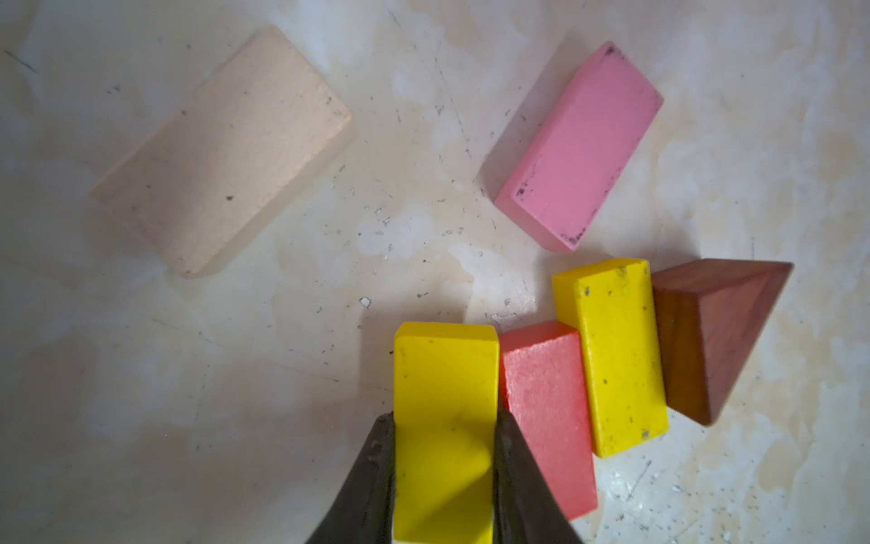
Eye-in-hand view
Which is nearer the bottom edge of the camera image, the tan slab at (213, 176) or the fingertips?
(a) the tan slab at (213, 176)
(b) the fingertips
(b)
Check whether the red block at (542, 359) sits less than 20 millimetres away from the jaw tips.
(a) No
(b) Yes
(a)
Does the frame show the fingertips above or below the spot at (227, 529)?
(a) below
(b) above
(b)
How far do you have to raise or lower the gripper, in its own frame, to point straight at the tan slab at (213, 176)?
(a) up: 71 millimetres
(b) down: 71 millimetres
(a)
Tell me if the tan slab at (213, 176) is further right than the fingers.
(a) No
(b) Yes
(a)
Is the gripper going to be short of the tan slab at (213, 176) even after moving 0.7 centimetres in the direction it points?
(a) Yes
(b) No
(a)
